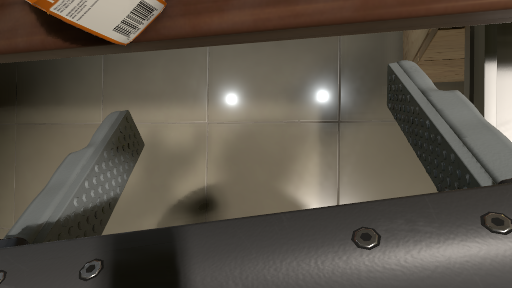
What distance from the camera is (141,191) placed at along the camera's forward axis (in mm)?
1156

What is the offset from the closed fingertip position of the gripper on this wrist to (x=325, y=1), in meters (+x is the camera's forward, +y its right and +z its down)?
(0.086, 0.048, -0.082)

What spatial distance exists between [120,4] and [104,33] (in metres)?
0.028

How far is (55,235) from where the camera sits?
99mm

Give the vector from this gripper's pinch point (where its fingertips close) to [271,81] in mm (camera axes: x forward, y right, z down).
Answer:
(874, 46, -169)

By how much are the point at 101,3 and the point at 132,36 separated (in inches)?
1.87

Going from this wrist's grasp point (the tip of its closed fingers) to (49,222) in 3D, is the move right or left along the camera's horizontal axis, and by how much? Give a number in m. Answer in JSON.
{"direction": "left", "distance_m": 0.060}

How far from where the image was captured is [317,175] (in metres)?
0.983

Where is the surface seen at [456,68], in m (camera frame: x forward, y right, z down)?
(0.706, 0.409, -0.154)

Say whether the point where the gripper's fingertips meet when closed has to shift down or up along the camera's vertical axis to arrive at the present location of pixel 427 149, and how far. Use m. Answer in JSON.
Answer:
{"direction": "down", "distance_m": 0.018}

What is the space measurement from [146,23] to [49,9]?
0.245 ft

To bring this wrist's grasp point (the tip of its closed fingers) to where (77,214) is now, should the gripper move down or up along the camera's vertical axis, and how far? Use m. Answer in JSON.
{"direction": "down", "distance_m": 0.038}

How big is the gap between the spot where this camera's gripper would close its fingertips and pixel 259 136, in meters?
0.884

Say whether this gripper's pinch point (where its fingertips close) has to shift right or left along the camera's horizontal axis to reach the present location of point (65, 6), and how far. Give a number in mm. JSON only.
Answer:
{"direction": "left", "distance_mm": 120}

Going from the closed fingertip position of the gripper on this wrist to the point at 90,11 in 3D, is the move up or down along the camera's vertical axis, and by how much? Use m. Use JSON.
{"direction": "up", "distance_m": 0.073}

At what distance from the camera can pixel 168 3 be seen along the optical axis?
27.5cm

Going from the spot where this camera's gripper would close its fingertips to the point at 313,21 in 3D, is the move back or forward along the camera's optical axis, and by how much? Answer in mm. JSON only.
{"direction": "forward", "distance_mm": 90}

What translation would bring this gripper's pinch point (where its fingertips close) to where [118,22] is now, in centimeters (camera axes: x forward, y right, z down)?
(10.4, -10.2, -7.4)

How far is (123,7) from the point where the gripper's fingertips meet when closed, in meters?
0.156

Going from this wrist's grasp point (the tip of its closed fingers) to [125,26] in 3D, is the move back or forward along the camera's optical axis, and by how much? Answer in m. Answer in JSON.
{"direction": "forward", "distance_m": 0.112}
